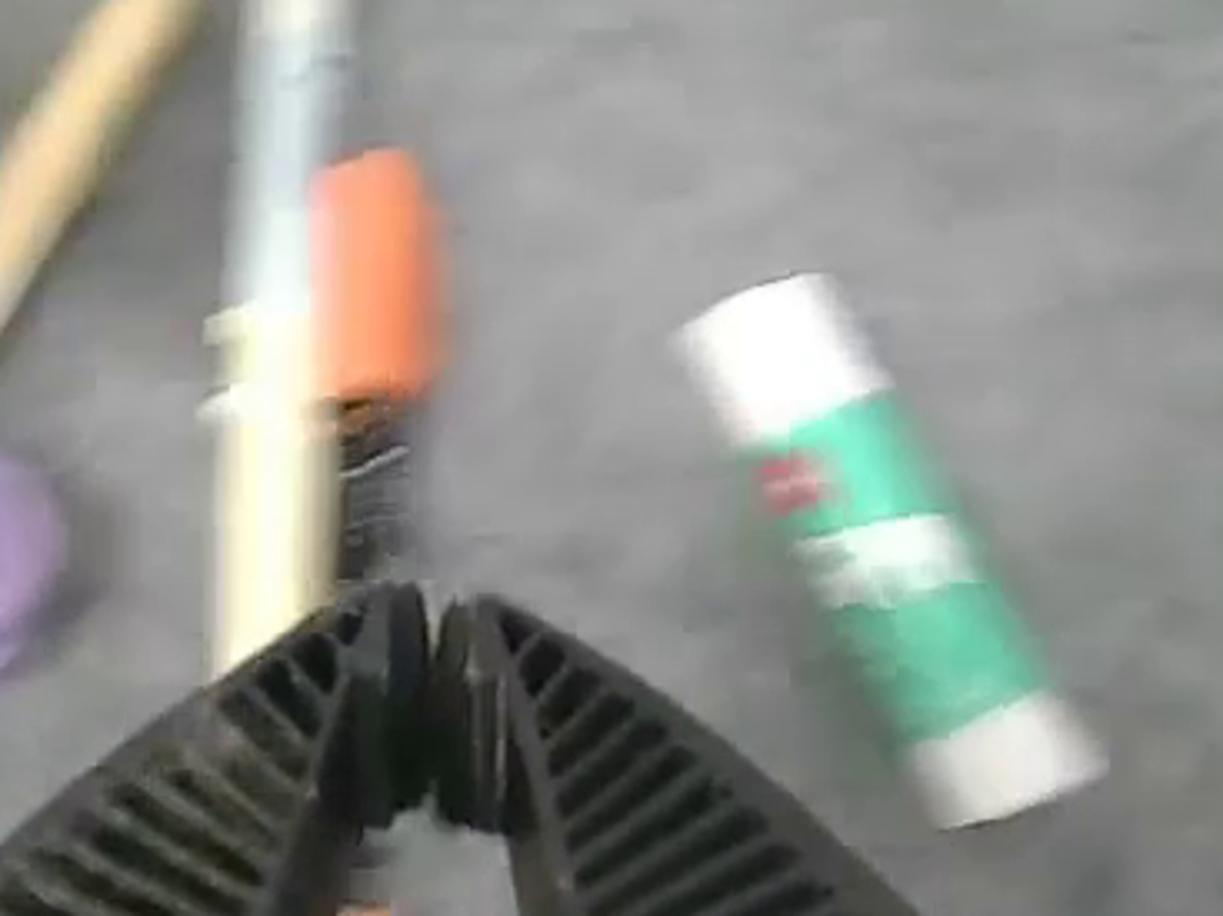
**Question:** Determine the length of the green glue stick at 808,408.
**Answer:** 9 cm

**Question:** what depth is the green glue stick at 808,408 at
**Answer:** 23 cm

